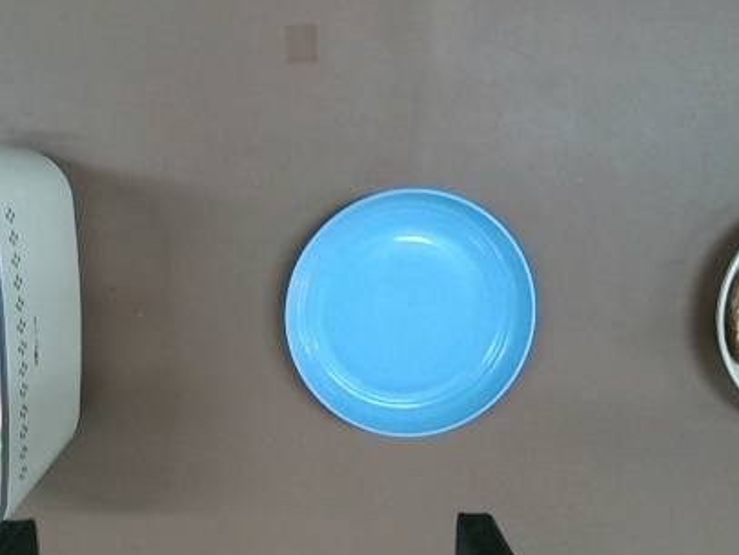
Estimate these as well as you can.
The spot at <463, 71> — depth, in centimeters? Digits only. 56.3
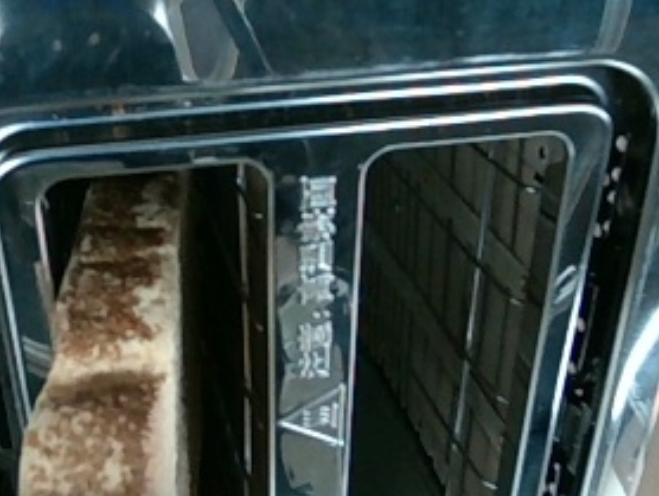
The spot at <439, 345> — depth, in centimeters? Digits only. 21.5
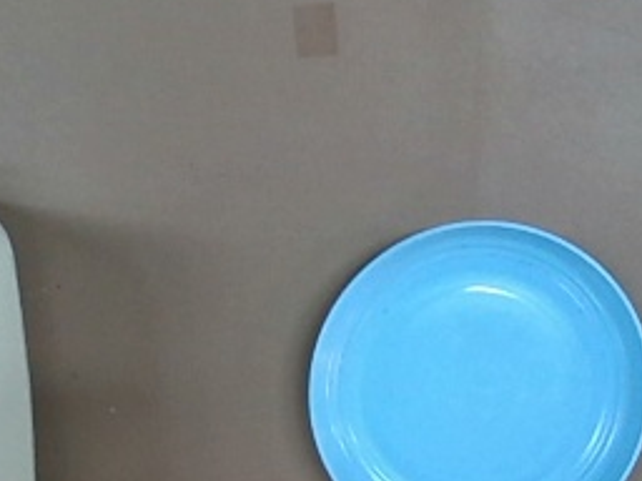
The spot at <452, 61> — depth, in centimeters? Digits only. 56.8
